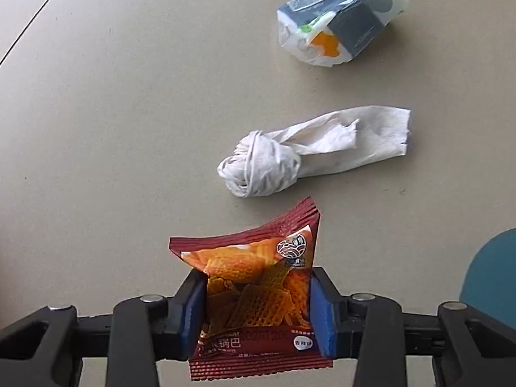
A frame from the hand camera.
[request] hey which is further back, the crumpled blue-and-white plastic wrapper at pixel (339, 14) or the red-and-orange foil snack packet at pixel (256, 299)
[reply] The crumpled blue-and-white plastic wrapper.
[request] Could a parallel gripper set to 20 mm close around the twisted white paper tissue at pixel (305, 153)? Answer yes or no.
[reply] No.
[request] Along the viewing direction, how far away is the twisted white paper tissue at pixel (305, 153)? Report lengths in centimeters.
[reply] ~30.4 cm.
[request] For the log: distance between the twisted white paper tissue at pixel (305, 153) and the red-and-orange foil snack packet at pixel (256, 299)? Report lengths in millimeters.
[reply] ~185 mm.
